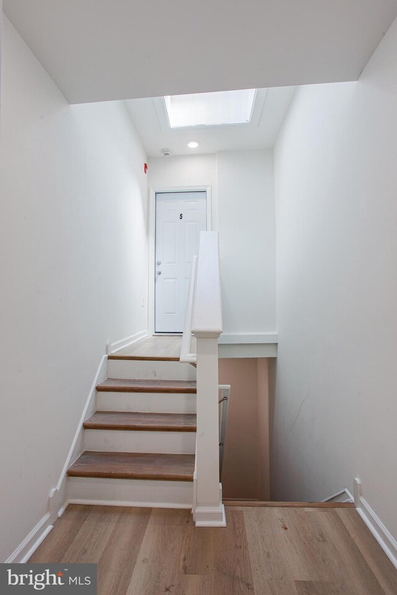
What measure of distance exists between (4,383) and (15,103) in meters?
1.12

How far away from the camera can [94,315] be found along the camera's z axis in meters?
2.14

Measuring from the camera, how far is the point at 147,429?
185 centimetres

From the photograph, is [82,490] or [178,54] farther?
[82,490]

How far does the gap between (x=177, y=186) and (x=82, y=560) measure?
3.65 meters

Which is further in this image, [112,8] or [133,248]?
[133,248]

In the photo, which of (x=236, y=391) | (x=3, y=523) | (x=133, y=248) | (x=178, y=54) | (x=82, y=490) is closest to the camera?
(x=3, y=523)

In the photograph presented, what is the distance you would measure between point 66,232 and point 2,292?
24.9 inches

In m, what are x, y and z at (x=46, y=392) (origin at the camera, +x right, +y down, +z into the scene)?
(-0.74, 0.46, 1.47)

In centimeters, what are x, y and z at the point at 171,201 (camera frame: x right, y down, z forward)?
(-36, -127, 399)

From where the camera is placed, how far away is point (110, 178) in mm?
2475

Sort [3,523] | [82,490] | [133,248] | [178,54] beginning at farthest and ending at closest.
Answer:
1. [133,248]
2. [82,490]
3. [178,54]
4. [3,523]

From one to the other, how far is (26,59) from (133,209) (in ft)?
6.33

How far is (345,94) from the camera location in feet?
5.37

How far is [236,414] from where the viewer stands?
13.9 feet

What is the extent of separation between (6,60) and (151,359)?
6.17 feet

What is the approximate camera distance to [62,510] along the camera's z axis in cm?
155

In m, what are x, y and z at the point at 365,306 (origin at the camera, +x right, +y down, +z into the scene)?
(0.80, 0.04, 1.44)

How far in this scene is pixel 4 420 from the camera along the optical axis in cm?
117

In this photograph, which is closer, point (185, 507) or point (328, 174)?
point (185, 507)

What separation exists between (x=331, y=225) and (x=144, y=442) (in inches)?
68.8

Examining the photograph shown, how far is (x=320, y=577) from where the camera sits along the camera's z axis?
3.71 ft

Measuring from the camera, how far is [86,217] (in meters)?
1.99
